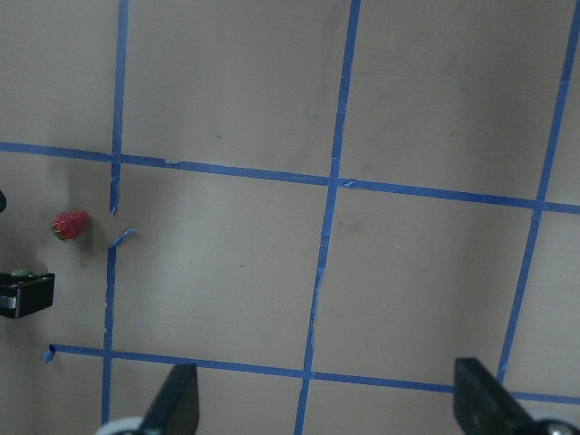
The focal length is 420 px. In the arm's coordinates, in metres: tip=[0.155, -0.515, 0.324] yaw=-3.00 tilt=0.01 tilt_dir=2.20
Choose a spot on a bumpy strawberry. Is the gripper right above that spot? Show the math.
Bumpy strawberry: at (67, 226)
Going straight down, the gripper lands at: (303, 236)
Error right in the image ≈ -0.256 m
Error up in the image ≈ 0.022 m
Image right, in the arm's axes = (cos(yaw), sin(yaw)) = (cos(-3.00), sin(-3.00)) = (-0.990, -0.141)
Image up, in the arm's axes = (-sin(yaw), cos(yaw)) = (0.141, -0.990)
Move = error right × image right + error up × image up = -0.256 × (-0.990, -0.141) + 0.022 × (0.141, -0.990) = (0.257, 0.014) m
Target = tip + move = (0.155, -0.515) + (0.257, 0.014) = (0.412, -0.501) m
Length of the move = √(0.257² + 0.014²) = 0.257 m
Lined up (within 0.02 m)? 0.257 ≥ 0.02, so no
